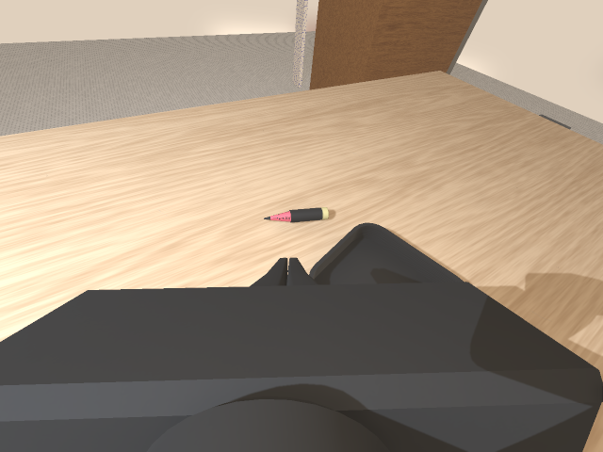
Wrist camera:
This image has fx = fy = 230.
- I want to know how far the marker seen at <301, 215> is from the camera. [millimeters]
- 331 mm or so.
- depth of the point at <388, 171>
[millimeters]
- Its depth is about 440 mm.
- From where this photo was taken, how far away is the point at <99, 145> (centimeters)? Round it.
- Maybe 41 cm.
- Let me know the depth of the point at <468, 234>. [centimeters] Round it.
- I'd say 36 cm.
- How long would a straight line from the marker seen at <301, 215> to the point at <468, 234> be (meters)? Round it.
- My estimate is 0.26 m.
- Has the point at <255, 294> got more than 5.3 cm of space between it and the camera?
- yep
